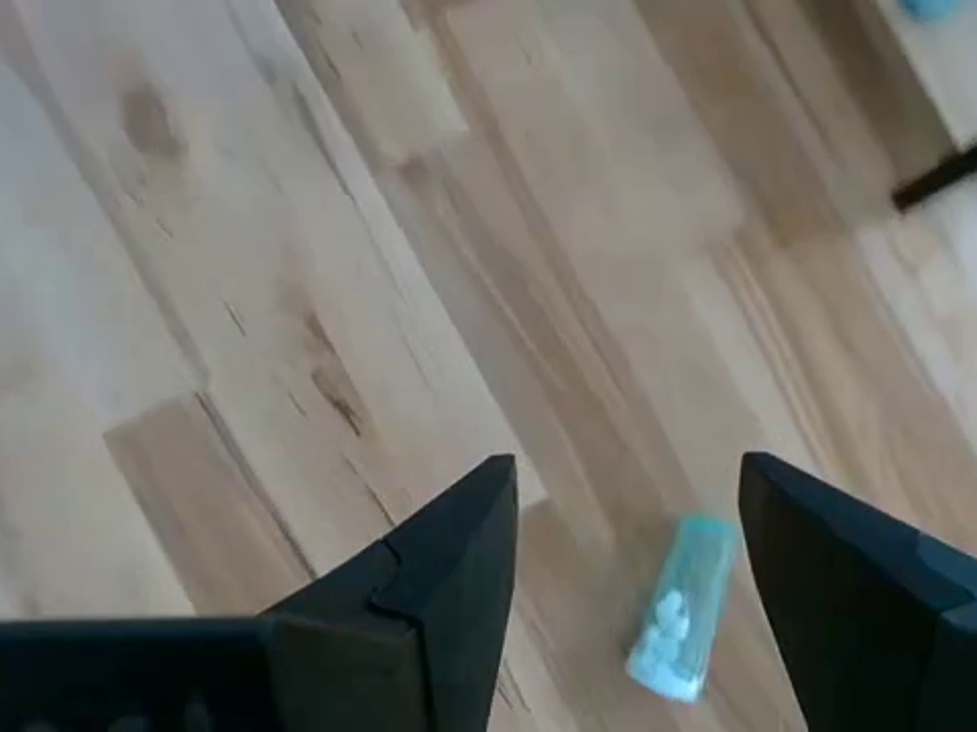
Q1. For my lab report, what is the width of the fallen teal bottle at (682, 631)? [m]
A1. Approximately 0.027 m.

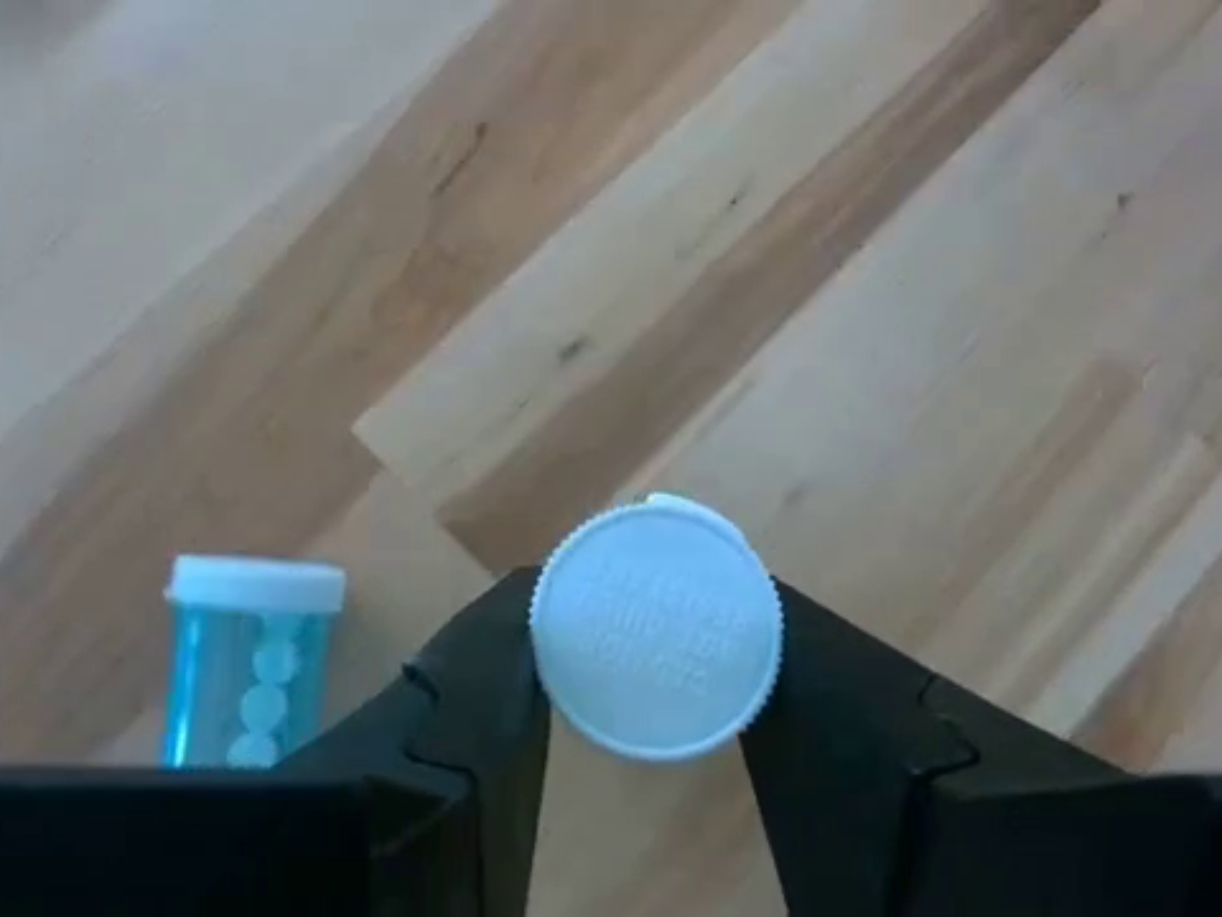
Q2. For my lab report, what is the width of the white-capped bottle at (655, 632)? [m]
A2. Approximately 0.025 m.

